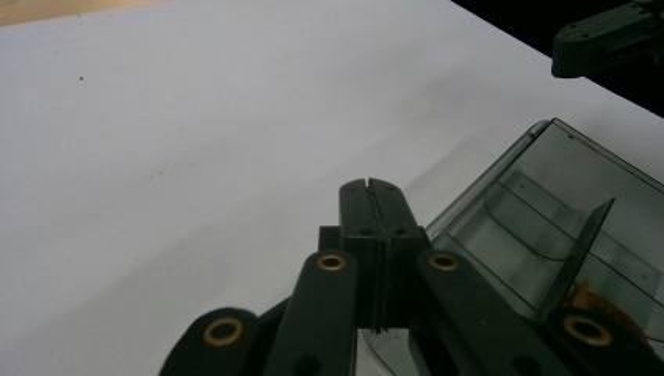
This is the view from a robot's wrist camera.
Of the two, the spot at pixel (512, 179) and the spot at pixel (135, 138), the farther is the spot at pixel (512, 179).
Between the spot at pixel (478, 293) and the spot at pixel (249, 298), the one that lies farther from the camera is the spot at pixel (249, 298).
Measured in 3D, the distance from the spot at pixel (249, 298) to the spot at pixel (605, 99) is 412 millimetres.
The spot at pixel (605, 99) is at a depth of 359 millimetres.
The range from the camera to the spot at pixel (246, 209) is 187 millimetres.
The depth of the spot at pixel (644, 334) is 186 millimetres.
